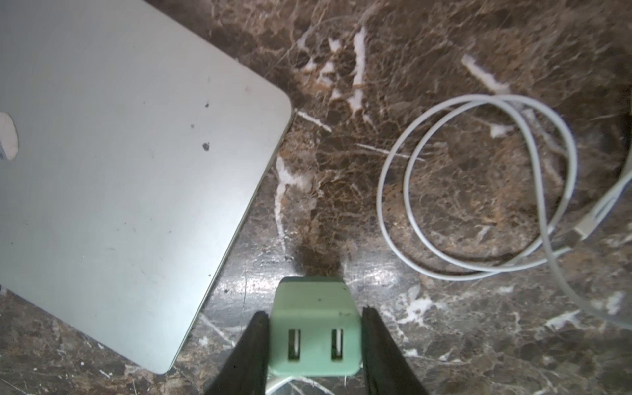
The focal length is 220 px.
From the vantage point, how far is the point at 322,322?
3.63 inches

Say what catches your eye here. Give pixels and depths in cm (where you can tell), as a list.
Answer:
- laptop charger [314, 342]: 9.1 cm
- silver laptop [120, 154]: 12.9 cm
- thin white cable coil [478, 185]

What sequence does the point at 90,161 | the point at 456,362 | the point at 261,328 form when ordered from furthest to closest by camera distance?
the point at 456,362
the point at 90,161
the point at 261,328

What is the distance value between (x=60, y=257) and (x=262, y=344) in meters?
0.170

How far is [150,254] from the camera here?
0.143 meters

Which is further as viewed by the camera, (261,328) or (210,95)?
(210,95)

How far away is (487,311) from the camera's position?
0.146 metres

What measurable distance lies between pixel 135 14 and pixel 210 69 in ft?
0.147

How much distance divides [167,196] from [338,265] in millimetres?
114

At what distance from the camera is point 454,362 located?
0.157 meters

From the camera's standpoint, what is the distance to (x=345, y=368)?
0.293ft

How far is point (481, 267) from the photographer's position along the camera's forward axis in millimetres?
135

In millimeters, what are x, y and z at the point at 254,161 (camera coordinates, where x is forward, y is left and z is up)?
(124, 34, 18)

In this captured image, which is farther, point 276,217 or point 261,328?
point 276,217

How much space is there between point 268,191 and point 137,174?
77 mm

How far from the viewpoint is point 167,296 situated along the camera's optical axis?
0.150m

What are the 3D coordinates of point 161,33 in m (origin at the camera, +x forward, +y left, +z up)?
(0.113, 0.079, 0.078)

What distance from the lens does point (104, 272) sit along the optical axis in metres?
0.150
